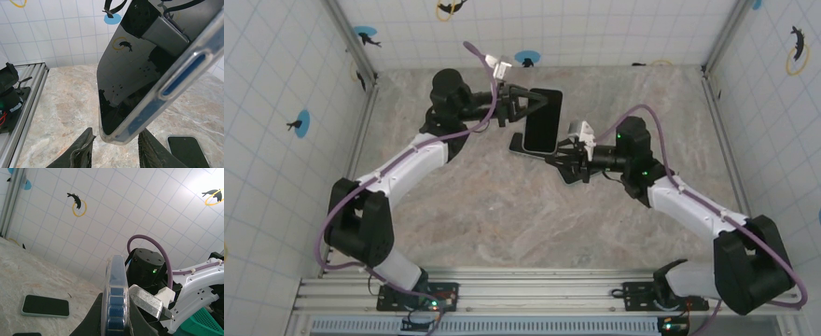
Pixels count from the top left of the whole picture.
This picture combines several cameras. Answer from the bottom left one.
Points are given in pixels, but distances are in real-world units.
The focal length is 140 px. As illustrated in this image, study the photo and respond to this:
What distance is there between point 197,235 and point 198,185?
0.236 metres

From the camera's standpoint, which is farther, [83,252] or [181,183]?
[83,252]

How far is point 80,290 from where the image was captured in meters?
0.624

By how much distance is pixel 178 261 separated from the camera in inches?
29.23

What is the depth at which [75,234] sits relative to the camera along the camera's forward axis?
0.697 m

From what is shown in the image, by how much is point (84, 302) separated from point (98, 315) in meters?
0.550

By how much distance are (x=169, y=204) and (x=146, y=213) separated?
0.110 metres

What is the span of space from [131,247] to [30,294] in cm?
48.8

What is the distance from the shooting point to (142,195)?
626 millimetres

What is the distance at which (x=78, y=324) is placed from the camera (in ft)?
1.550

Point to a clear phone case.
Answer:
(116,283)

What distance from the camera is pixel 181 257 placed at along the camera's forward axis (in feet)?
2.400

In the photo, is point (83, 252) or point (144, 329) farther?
point (83, 252)

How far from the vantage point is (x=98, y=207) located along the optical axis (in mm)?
649

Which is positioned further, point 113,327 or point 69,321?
point 69,321

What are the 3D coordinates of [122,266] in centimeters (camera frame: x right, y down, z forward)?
(0.7, 0.9, 9.0)

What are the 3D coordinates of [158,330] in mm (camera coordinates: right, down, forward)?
(156, 257, 446)

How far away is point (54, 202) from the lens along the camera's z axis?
0.642 meters
